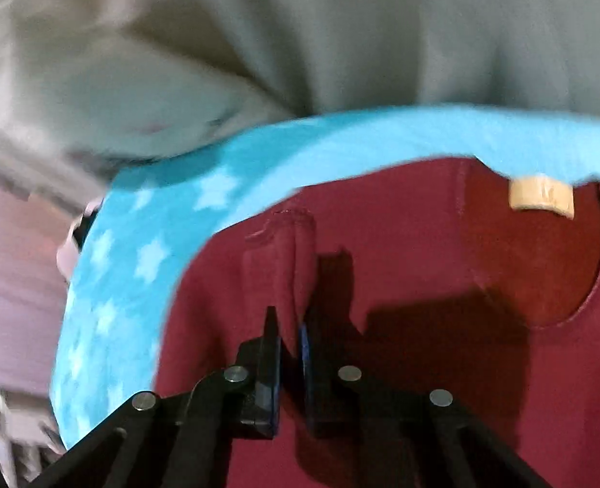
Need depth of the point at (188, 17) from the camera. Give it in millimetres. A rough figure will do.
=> 206 mm
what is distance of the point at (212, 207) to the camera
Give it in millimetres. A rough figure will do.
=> 281 mm
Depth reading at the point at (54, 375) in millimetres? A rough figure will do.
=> 344 mm
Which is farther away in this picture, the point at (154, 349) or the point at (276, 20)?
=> the point at (154, 349)
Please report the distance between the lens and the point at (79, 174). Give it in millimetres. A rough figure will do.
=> 434 mm
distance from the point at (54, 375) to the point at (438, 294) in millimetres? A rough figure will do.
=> 573 mm
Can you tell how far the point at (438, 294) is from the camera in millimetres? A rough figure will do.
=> 149 mm
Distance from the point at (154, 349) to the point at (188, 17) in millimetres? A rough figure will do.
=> 323 mm
